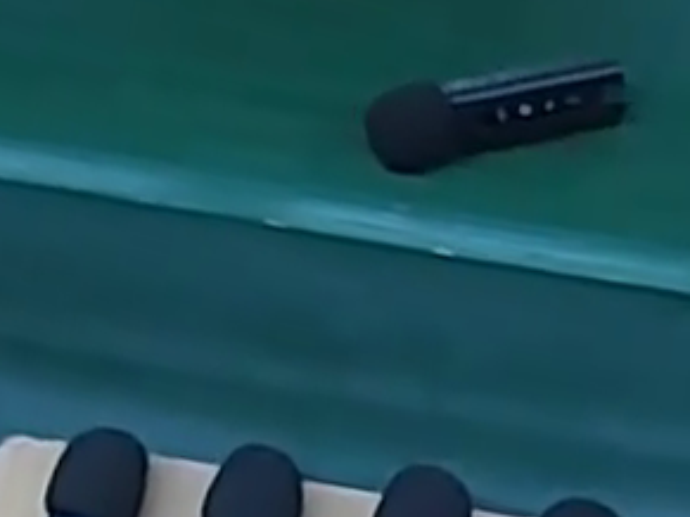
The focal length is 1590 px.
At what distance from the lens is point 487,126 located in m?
0.392

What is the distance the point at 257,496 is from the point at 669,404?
0.305 feet

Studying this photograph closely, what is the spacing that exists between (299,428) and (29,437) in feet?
0.199

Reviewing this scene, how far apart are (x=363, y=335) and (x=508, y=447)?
47 mm

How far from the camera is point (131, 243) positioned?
39.7 centimetres

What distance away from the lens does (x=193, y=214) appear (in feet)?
1.328

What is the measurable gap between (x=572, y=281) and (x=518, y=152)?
42 millimetres

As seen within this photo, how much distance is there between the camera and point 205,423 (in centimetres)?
34.6

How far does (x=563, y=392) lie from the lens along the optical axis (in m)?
0.350

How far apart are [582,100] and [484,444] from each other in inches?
3.95

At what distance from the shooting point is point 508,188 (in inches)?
15.59

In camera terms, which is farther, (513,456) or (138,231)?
(138,231)

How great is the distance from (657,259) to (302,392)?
94 mm

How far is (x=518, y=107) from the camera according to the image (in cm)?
39.2

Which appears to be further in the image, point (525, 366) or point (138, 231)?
point (138, 231)

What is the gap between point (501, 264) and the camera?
0.383 m

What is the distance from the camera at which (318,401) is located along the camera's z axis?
1.148ft

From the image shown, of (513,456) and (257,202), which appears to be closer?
(513,456)

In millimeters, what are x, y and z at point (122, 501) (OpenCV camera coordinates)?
(-46, 51, 335)

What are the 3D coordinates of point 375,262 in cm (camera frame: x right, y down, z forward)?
(0.8, 0.1, 38.4)

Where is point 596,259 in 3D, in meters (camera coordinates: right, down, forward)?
(0.061, 0.000, 0.382)
